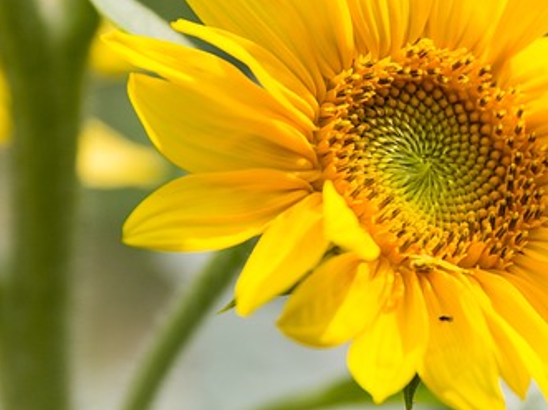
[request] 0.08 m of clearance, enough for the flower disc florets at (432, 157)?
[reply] Yes.
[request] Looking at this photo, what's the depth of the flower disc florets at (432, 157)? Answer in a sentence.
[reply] The range from the camera to the flower disc florets at (432, 157) is 19.5 in.
